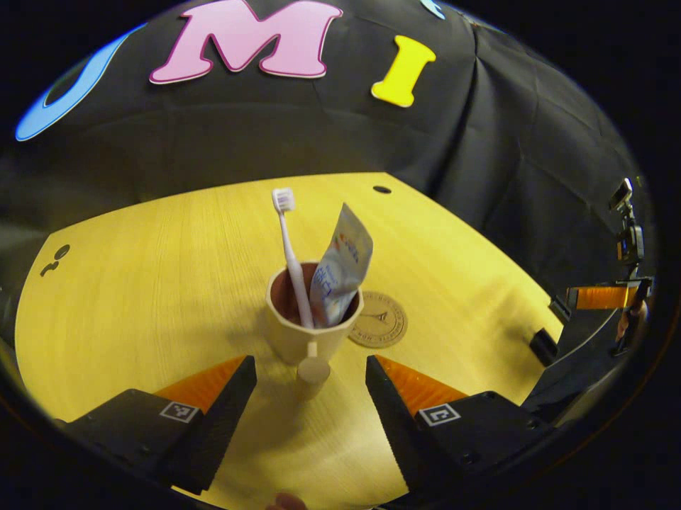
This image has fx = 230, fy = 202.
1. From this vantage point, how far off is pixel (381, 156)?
64.0cm.
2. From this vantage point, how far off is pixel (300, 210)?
Its depth is about 44.7cm.
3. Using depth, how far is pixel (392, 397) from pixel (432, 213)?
~55.7cm
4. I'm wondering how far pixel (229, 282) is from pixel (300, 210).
About 23.6cm, straight-line.
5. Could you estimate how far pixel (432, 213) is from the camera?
Roughly 56.0cm from the viewpoint.
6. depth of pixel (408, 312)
Estimated at 29.1cm.
